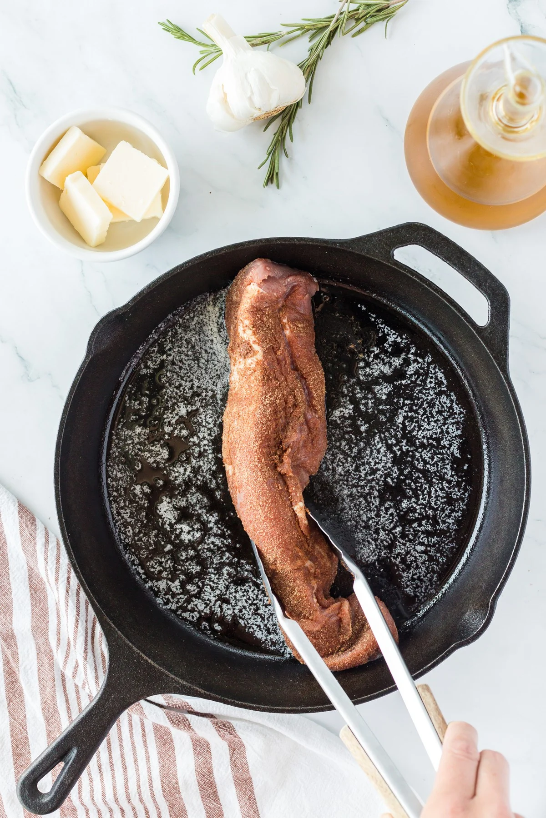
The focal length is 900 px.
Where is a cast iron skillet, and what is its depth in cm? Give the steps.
Location: (226, 665)
Endpoints: (17, 788), (488, 272)
Span in the image = sqrt((488 - 17)**2 + (788 - 272)**2) = 699 px
True span ~ 43.9 cm
Distance = focal length * true span / span in the image = 900 * 43.9 / 699 = 56.5 cm
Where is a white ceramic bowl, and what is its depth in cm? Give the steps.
Location: (108, 137)
Endpoints: (78, 257), (121, 108)
Span in the image = sqrt((121 - 78)**2 + (257 - 108)**2) = 155 px
True span ~ 9.1 cm
Distance = focal length * true span / span in the image = 900 * 9.1 / 155 = 52.8 cm
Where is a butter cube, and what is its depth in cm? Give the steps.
Location: (130, 181)
Endpoints: (118, 144), (143, 217)
Span in the image = sqrt((143 - 118)**2 + (217 - 144)**2) = 77 px
True span ~ 4.6 cm
Distance = focal length * true span / span in the image = 900 * 4.6 / 77 = 53.8 cm
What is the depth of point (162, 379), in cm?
56.9
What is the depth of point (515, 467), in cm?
56.7
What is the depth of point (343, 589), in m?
0.577
